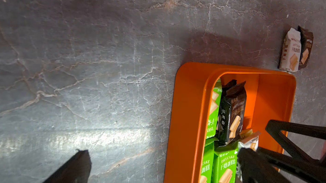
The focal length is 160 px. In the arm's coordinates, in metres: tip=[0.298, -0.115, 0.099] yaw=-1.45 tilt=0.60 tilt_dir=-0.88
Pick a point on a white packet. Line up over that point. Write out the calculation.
White packet: at (291, 50)
Where the gripper would land: (123, 105)
Error right in the image ≈ 0.335 m
Error up in the image ≈ 0.047 m
Image right, in the arm's axes = (cos(yaw), sin(yaw)) = (cos(-1.45), sin(-1.45)) = (0.121, -0.993)
Image up, in the arm's axes = (-sin(yaw), cos(yaw)) = (0.993, 0.121)
Move = error right * image right + error up * image up = 0.335 * (0.121, -0.993) + 0.047 * (0.993, 0.121) = (0.087, -0.327) m
Goal = tip + move = (0.298, -0.115) + (0.087, -0.327) = (0.385, -0.442) m
Length of the move = sqrt(0.087^2 + (-0.327)^2) = 0.338 m
Already lined up (within 0.02 m)? 0.338 >= 0.02, so no
